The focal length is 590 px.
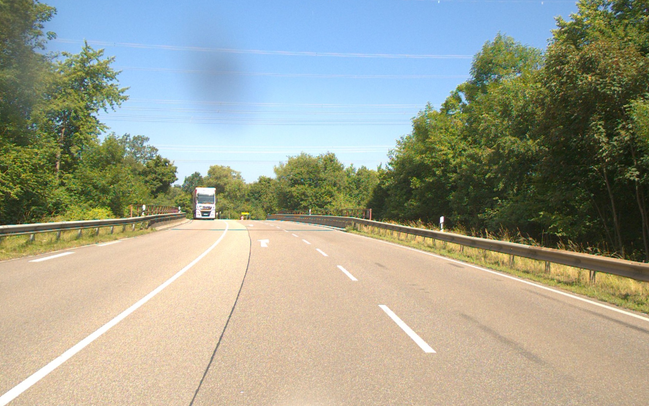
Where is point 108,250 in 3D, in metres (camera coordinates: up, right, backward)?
(-1.43, -6.86, -18.87)

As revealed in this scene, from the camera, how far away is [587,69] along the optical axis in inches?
702

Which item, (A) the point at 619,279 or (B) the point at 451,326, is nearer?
(B) the point at 451,326

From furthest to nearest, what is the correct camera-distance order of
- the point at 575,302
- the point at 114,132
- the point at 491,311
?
the point at 114,132, the point at 575,302, the point at 491,311

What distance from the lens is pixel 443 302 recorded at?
9.41 metres

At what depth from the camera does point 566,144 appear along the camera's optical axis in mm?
21070

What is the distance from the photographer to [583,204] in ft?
63.1

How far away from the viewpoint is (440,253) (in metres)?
19.1

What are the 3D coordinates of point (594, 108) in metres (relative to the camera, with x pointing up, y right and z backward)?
(2.76, 8.30, -18.15)

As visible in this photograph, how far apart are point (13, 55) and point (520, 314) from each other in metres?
27.7

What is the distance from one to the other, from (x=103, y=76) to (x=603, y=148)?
3587cm

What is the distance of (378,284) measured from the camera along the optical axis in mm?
11562

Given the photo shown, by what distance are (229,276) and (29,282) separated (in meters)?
3.76

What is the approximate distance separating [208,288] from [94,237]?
1391cm

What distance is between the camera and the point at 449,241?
71.1 ft

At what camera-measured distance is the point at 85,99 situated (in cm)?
4276

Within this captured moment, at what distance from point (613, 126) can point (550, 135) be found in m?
2.53

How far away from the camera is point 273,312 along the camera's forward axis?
8339 millimetres

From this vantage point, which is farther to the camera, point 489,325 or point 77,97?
point 77,97

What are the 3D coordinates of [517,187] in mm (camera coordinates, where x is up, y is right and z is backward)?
(658, 8346, -25631)

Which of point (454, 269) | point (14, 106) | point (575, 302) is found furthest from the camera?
point (14, 106)

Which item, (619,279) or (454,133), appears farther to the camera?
(454,133)

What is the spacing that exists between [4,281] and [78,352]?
20.8ft
